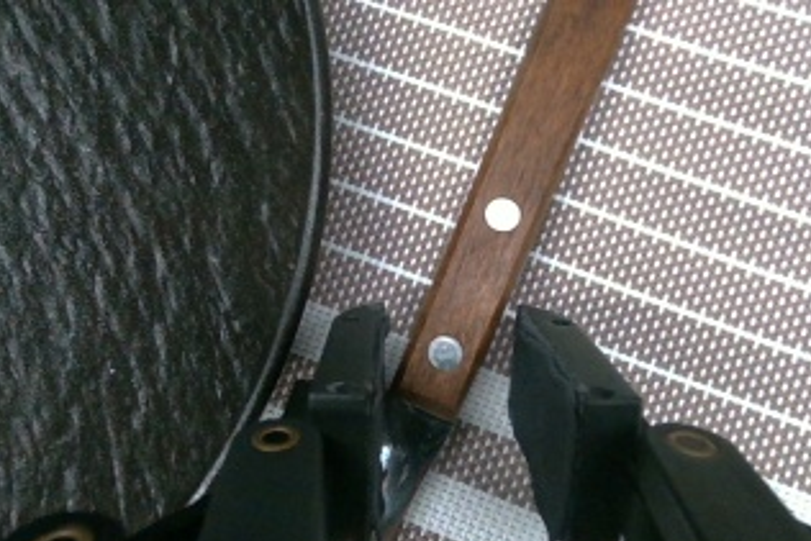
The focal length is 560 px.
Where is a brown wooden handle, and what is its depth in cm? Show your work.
Location: (578, 32)
Edges: (473, 182), (544, 211)
Apparent size = √((544 - 473)² + (211 - 182)²) = 77 px
Actual size ≈ 1.2 cm
Distance from the camera = focal length × actual size / apparent size = 560 × 1.2 / 77 = 8.7 cm
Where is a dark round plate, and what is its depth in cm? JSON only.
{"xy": [91, 139], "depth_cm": 10.7}
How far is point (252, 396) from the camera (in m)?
0.090
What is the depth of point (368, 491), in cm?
6.7
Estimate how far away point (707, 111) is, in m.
0.112
